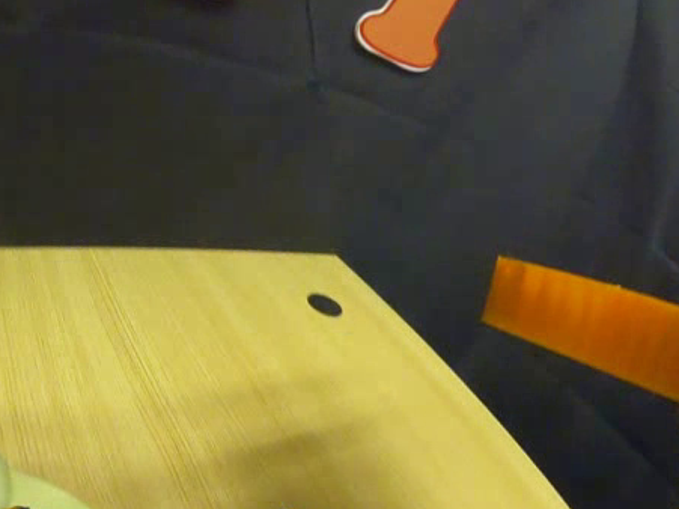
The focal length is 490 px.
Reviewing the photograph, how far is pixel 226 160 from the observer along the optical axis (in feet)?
2.017

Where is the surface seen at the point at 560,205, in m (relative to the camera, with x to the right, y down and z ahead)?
(0.624, -0.171, 1.233)

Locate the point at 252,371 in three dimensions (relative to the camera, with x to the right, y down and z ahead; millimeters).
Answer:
(-106, 166, 582)

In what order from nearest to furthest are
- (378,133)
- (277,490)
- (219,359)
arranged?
(277,490), (219,359), (378,133)

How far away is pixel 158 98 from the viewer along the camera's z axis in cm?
49.1

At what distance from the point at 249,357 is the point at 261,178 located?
0.282 meters

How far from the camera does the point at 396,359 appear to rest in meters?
0.771

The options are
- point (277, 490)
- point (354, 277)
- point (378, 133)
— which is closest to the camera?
point (277, 490)

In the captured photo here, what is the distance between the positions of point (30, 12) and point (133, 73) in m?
0.134

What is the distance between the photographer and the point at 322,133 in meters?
0.671

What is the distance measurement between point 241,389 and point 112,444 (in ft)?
0.611

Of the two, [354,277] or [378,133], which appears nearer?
[378,133]

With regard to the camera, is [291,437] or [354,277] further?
[354,277]

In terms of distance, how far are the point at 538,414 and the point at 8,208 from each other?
41.75 inches

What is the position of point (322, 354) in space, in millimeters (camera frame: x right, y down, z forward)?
(-21, 161, 682)

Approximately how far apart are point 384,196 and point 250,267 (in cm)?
27.7

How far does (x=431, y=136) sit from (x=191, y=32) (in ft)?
1.519

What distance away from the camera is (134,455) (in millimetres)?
393

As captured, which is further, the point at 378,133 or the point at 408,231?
the point at 408,231

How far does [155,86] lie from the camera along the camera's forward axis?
1.562 ft

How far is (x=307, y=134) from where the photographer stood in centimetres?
65.7

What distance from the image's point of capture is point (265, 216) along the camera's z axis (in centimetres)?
72.8

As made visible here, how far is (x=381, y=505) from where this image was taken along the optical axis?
500mm
